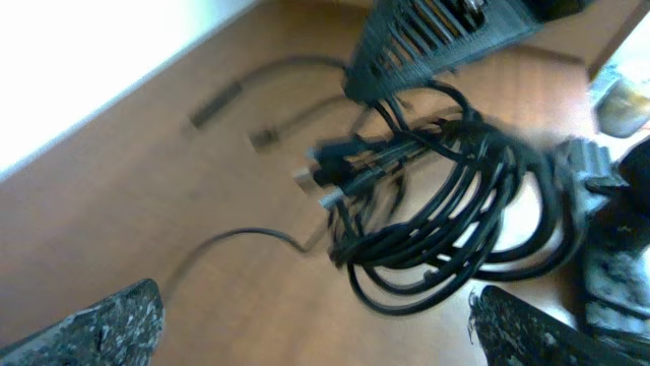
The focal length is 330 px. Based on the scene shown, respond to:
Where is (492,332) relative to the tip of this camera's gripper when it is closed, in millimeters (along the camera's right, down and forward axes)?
(46, 7, -6)

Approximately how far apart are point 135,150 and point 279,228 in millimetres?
262

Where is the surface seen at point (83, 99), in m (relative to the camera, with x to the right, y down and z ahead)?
(-0.388, -0.136, 0.524)

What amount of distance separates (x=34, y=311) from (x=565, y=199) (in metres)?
0.66

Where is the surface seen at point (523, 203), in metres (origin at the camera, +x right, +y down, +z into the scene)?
(0.281, 0.029, 0.465)

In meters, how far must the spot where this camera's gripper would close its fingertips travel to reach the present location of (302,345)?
0.27

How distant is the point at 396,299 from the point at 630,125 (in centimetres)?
214.2

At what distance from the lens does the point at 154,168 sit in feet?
1.55

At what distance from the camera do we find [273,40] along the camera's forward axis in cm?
73.9

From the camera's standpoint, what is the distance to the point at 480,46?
5.11 inches

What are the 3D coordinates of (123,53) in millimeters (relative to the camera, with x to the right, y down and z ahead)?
(-347, -224, 561)

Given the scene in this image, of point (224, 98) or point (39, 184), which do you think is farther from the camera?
point (224, 98)

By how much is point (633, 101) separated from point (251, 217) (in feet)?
7.05

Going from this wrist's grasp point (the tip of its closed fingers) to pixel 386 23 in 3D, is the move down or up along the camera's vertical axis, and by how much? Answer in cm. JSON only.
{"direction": "up", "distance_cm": 10.3}

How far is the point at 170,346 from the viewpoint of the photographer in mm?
323

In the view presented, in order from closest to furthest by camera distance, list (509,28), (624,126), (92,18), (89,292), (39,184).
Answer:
(509,28) → (89,292) → (39,184) → (92,18) → (624,126)

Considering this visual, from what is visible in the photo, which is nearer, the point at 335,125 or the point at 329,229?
the point at 329,229

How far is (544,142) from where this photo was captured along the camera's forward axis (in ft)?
1.83

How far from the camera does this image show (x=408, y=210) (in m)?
0.45

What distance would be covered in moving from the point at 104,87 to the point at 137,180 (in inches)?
8.35

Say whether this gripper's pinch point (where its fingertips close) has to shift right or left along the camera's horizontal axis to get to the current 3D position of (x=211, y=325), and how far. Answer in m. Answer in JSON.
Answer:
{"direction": "left", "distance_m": 0.116}

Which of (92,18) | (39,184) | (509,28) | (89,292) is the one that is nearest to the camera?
(509,28)

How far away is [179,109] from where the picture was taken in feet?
1.85

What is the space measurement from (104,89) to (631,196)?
75.5 cm

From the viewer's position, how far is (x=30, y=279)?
0.36 metres

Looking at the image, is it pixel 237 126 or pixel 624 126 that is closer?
pixel 237 126

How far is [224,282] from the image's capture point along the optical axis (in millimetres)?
369
